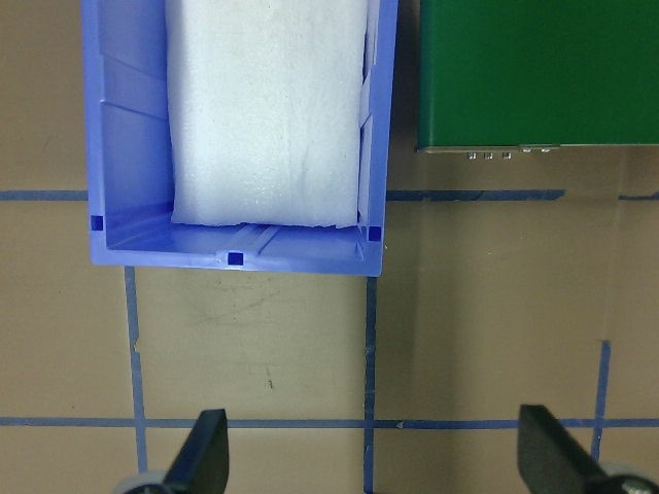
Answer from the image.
To line the tool tip up with the white foam liner at (267, 113), do you move up or down in the image? Reply in plain English.
Answer: Go up.
Relative to where the hand is now, is the white foam liner at (267, 113) left or right? Reply in plain English.
Answer: Confirmed: left.
how far forward along the tool axis is the white foam liner at (267, 113) relative to the finger tips
[metres] Reply in plain English.
Answer: Approx. 0.271m.
